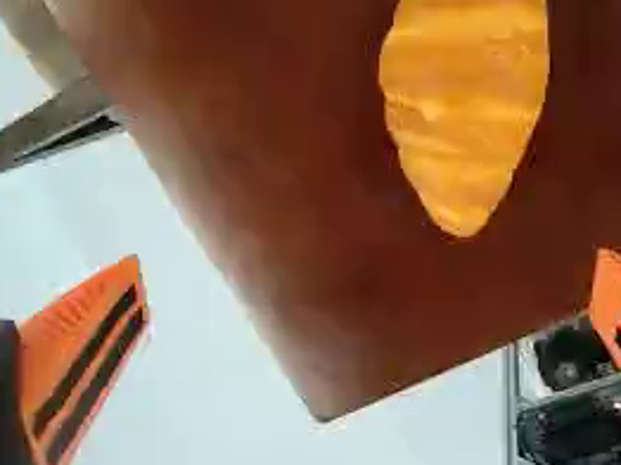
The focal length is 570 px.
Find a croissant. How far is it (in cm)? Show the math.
Pixel: (470, 62)
Opposite edges: (380, 59), (548, 59)
Apparent size = 548 - 380 = 168 px
Physical size ≈ 6.6 cm
Distance from the camera = focal length · physical size / apparent size = 570 · 6.6 / 168 = 22.4 cm
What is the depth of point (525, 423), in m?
0.769
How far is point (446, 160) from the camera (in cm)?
22.7
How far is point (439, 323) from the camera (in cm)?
28.5
